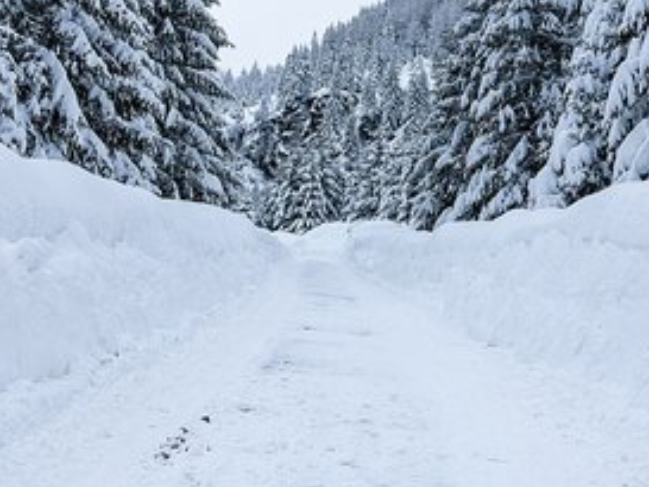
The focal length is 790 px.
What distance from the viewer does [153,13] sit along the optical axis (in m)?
22.6

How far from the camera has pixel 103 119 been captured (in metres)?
17.2

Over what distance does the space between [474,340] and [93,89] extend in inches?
403

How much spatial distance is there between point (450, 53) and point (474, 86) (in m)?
4.15

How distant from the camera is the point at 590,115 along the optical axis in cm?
1881

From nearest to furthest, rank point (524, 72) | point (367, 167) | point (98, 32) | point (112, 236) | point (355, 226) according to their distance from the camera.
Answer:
point (112, 236) < point (98, 32) < point (524, 72) < point (355, 226) < point (367, 167)

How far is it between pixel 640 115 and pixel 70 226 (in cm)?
1083

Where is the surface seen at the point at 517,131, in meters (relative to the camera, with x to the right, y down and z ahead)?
(5.80, -3.39, 23.29)

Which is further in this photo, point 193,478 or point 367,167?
point 367,167

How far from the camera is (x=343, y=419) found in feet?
20.4

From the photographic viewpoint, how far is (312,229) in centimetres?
6228

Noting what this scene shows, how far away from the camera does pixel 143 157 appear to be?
64.0 ft

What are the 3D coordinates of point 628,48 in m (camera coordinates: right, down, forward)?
(5.90, -3.79, 14.82)

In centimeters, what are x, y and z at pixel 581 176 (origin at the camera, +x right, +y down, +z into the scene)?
(612, -161, 1852)

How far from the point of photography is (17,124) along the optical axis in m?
14.5

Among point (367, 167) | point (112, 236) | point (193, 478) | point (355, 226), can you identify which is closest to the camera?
point (193, 478)

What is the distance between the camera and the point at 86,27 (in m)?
16.6

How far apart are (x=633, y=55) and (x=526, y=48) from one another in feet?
30.2

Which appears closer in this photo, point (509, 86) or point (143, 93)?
point (143, 93)

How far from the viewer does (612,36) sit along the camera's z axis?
54.3 ft

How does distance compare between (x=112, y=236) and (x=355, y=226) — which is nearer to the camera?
(x=112, y=236)

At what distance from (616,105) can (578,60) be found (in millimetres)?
5623

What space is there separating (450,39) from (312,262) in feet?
34.5
